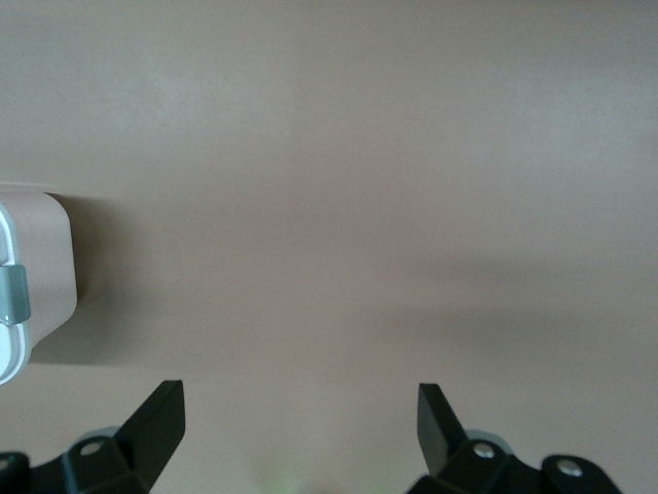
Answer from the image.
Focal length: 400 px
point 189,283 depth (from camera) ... 57.9 cm
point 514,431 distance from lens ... 62.5 cm
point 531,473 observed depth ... 10.3 cm
